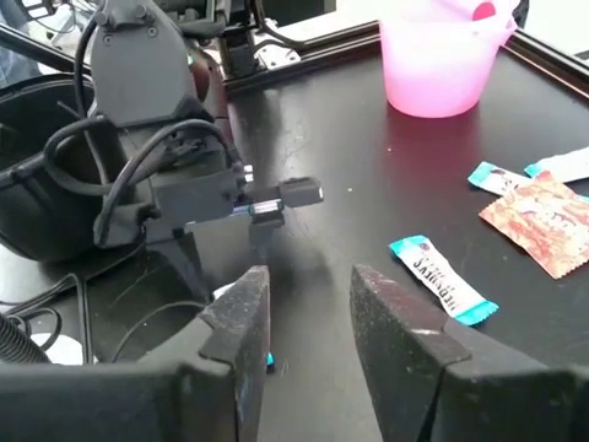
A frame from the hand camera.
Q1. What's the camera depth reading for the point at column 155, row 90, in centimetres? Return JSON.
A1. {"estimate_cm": 22.8}

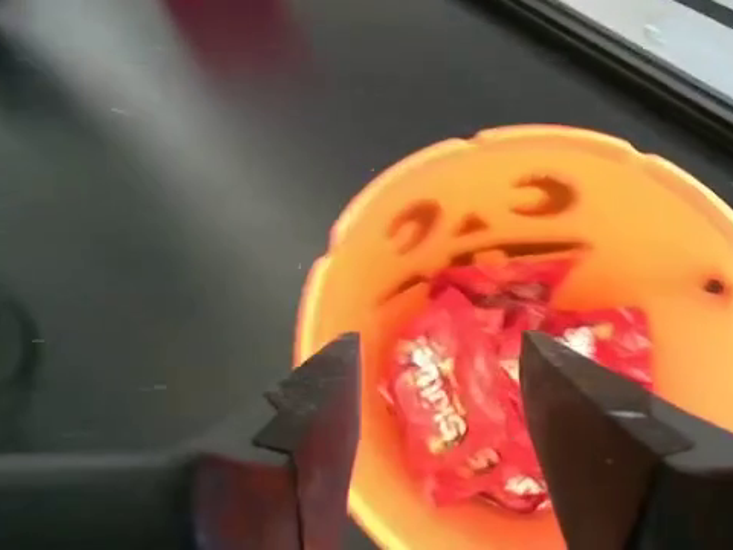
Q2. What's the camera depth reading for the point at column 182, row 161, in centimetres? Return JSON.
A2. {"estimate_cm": 39.4}

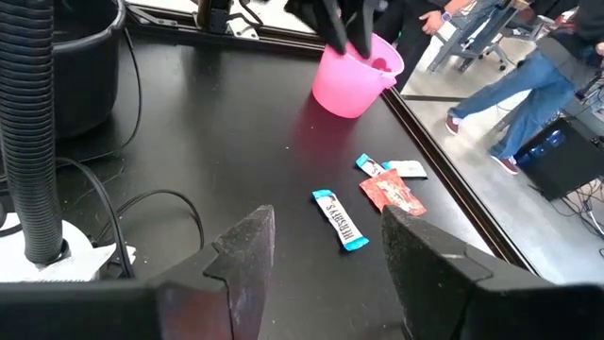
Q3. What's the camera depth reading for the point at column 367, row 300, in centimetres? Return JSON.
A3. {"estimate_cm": 35.5}

